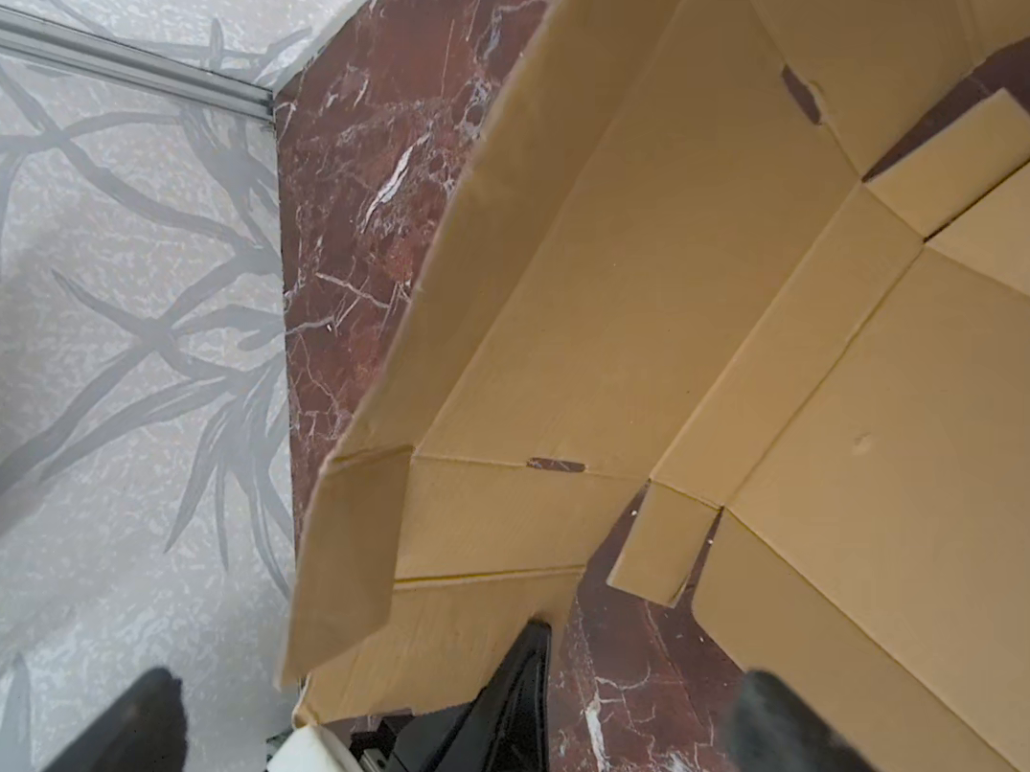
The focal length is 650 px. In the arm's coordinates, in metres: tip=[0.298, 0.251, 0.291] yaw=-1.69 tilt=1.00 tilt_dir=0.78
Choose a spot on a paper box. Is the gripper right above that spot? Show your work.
Paper box: pixel (996, 447)
Going straight down, the gripper lands at: (968, 504)
Offset right in the image ≈ 0.010 m
Offset up in the image ≈ 0.022 m
Image right, in the arm's axes = (cos(yaw), sin(yaw)) = (cos(-1.69), sin(-1.69)) = (-0.119, -0.993)
Image up, in the arm's axes = (-sin(yaw), cos(yaw)) = (0.993, -0.119)
Move = offset right × image right + offset up × image up = 0.010 × (-0.119, -0.993) + 0.022 × (0.993, -0.119) = (0.021, -0.013) m
Goal = tip + move = (0.298, 0.251) + (0.021, -0.013) = (0.319, 0.238) m
Length of the move = √(0.021² + (-0.013)²) = 0.025 m
Lined up (within 0.02 m)? 0.025 ≥ 0.02, so no
